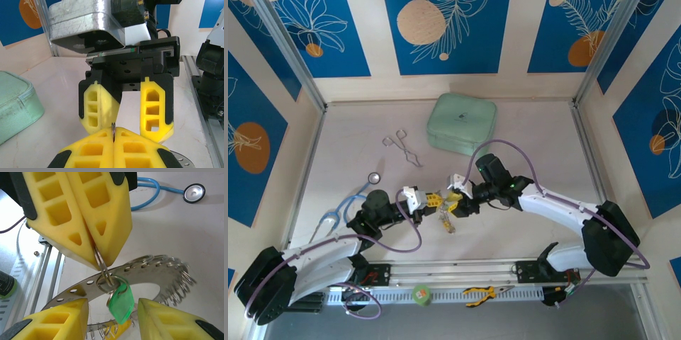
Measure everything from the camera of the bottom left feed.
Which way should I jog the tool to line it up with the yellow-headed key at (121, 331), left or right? right
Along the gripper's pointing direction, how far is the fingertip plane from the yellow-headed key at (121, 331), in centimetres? 6.3 centimetres
